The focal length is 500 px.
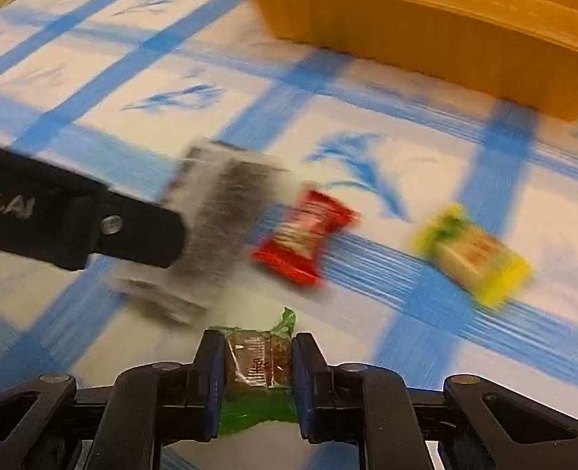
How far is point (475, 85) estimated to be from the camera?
10.73 inches

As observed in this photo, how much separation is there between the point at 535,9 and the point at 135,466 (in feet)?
1.336

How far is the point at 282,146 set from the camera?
0.249 m

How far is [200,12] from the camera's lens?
0.360 metres

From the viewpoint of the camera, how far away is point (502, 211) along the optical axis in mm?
215

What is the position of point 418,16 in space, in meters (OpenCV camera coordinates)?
(0.069, -0.113, 0.246)

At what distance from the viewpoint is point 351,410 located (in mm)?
90

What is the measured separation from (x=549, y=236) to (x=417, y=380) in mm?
93

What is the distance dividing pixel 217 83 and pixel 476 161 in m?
0.154

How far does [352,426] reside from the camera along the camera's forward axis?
9.0 cm

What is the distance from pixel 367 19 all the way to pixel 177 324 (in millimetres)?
195

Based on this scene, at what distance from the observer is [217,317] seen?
187 mm

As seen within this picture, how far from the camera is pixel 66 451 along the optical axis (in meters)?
0.076

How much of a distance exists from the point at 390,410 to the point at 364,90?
0.750 feet

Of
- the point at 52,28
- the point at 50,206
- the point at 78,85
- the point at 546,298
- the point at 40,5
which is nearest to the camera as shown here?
the point at 50,206

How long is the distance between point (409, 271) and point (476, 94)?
0.137 meters

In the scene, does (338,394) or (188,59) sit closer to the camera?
(338,394)

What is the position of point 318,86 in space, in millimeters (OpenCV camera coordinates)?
(17, -84, 284)

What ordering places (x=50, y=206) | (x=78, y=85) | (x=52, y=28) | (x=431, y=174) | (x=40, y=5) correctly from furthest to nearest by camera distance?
(x=40, y=5)
(x=52, y=28)
(x=78, y=85)
(x=431, y=174)
(x=50, y=206)

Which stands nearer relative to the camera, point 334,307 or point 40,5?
point 334,307

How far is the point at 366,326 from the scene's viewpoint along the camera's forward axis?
0.181 meters

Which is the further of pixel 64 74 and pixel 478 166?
pixel 64 74

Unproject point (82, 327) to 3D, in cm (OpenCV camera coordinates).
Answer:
(-8.0, 3.6, 18.5)
